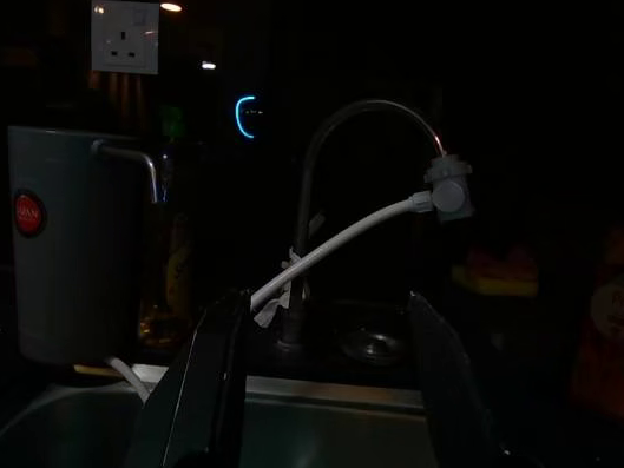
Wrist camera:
| the white wall socket at pixel column 125, row 35 camera depth | 558 millimeters |
| the tap at pixel column 306, row 198 depth (from camera) | 538 millimeters |
| the spot at column 60, row 261 depth (from camera) | 453 millimeters |
| the spot at column 475, row 274 to the tap at pixel column 306, row 198 straight line | 206 millimeters |
| estimated 3D distance, the white wall socket at pixel column 125, row 35 to the spot at column 64, row 252 | 275 millimeters |
| the spot at column 149, row 47 / the spot at column 229, row 72 distance | 99 millimeters |
| camera range to the spot at column 64, row 252 | 452 millimeters |
